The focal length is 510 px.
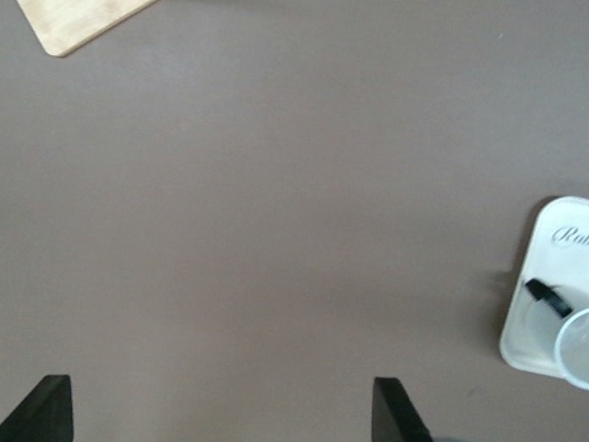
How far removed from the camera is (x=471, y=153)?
62.0cm

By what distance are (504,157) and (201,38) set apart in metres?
0.384

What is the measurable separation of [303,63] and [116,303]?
1.247 ft

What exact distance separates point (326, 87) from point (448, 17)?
15.8 cm

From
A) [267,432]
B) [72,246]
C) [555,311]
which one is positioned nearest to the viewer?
[555,311]

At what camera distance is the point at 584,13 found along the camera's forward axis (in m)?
0.595

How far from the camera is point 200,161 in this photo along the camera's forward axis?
615 mm

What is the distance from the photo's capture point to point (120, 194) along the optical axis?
0.620 meters

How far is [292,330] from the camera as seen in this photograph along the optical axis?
25.77 inches

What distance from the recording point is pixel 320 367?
66.4 cm

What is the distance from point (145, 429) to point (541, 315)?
524 millimetres

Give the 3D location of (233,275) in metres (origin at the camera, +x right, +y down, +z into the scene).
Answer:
(-0.078, 0.069, 0.641)

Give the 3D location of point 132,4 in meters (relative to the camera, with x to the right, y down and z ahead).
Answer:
(-0.190, -0.253, 0.576)

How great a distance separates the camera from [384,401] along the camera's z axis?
0.139m

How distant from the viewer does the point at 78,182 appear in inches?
24.28

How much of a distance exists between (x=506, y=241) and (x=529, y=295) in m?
0.071

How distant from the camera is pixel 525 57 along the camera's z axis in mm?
601

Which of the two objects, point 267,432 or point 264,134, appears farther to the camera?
point 267,432

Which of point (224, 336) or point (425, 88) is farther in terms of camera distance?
point (224, 336)

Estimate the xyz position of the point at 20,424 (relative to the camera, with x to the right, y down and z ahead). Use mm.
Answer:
(-66, 49, 117)

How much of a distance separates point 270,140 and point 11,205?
34.0cm

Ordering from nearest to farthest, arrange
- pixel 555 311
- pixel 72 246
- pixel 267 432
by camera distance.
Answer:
pixel 555 311, pixel 72 246, pixel 267 432

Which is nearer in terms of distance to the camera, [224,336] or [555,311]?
[555,311]
